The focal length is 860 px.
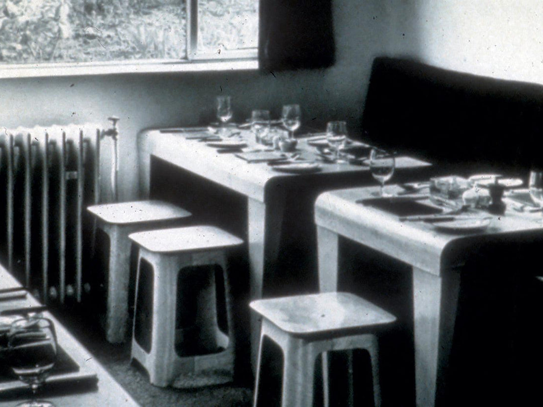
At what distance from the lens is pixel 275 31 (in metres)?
4.25

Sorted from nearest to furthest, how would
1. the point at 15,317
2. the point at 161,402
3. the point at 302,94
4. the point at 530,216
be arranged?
1. the point at 15,317
2. the point at 530,216
3. the point at 161,402
4. the point at 302,94

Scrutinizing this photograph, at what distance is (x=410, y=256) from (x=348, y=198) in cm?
40

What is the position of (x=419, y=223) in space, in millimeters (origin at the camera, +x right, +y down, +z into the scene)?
(410, 57, 2373)

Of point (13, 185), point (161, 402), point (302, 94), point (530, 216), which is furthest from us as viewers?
point (302, 94)

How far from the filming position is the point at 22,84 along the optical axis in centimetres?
375

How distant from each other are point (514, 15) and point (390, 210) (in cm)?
174

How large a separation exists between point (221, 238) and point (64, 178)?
0.93 meters

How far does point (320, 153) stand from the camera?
134 inches

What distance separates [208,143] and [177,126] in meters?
0.60

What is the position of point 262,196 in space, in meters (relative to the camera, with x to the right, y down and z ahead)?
(-0.03, -0.02, 2.99)

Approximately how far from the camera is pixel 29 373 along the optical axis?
4.71ft

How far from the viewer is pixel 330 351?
2.68 metres

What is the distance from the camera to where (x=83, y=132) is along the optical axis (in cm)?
373

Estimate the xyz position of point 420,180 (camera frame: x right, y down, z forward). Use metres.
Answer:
(0.57, -0.09, 3.27)

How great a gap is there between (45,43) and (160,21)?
1.84ft

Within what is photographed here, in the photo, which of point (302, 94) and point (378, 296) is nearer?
point (378, 296)

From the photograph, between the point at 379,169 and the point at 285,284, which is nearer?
the point at 379,169

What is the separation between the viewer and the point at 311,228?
3141 millimetres

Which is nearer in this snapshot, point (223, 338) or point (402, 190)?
point (402, 190)

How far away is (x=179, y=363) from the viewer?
3.03 metres

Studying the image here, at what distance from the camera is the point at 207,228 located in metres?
3.28

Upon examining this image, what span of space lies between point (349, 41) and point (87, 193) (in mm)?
1647
